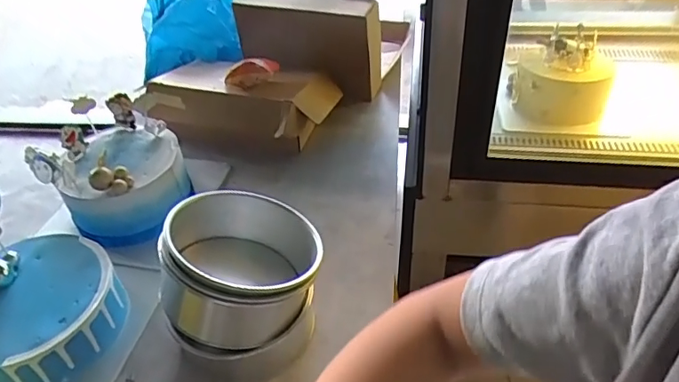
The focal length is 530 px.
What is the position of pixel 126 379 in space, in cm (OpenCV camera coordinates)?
(-27.8, 24.6, 69.2)

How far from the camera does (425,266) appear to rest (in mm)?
1194

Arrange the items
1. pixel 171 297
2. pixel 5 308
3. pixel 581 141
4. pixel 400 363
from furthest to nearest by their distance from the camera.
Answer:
pixel 581 141
pixel 5 308
pixel 171 297
pixel 400 363

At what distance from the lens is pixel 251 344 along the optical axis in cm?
62.9

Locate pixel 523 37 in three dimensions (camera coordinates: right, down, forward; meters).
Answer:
(0.542, -0.453, 1.566)

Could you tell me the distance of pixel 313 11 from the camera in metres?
1.091

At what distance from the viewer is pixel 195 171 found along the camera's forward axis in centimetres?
100.7

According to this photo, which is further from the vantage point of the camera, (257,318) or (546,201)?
(546,201)

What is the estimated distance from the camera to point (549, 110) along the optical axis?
118.9 centimetres

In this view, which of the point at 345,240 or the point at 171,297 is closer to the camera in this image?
the point at 171,297

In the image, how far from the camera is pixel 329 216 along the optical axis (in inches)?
36.08

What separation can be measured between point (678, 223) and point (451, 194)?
83.3 centimetres

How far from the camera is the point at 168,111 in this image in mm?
990

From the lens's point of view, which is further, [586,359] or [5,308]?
[5,308]

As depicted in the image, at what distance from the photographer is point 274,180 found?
3.301ft

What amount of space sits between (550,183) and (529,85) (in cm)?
27.8

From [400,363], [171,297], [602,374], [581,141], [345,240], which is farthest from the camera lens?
[581,141]

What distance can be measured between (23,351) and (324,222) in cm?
46.6

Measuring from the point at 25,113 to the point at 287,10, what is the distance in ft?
6.387

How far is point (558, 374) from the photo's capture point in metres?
0.264

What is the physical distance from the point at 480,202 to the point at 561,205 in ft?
0.508

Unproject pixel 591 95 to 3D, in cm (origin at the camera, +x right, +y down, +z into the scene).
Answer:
(55.8, -21.2, 117.5)

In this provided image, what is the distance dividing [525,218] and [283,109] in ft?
1.768
